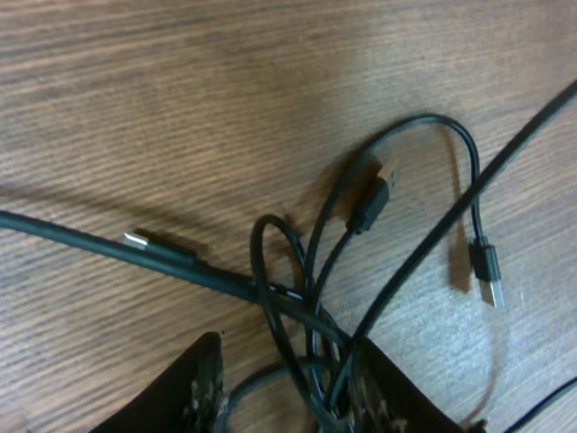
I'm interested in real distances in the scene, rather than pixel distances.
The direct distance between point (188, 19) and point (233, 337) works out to 11 cm.
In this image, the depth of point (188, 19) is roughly 13 cm.
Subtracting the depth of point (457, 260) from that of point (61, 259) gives -7 cm.
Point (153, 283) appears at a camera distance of 13 cm.
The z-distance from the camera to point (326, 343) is 16 cm.
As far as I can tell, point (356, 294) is 16 cm from the camera.
